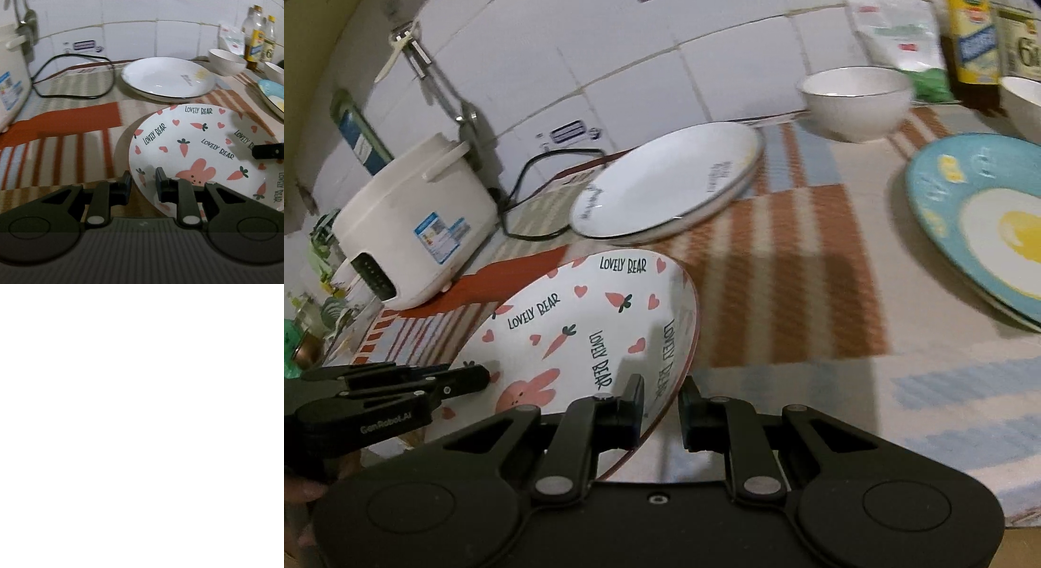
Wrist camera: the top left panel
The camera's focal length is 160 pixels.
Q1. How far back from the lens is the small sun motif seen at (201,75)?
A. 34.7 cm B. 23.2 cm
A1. A. 34.7 cm

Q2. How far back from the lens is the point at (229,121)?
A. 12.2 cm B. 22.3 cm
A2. B. 22.3 cm

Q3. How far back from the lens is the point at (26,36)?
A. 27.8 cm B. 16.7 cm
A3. A. 27.8 cm

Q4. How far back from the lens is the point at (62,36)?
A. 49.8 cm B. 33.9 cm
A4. B. 33.9 cm

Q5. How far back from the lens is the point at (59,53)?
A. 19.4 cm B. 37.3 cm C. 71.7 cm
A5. B. 37.3 cm

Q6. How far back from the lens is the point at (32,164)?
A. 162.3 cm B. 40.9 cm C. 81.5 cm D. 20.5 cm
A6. D. 20.5 cm

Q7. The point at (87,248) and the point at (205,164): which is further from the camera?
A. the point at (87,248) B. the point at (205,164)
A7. B. the point at (205,164)

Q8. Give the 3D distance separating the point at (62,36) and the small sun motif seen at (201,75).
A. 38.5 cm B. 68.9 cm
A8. A. 38.5 cm

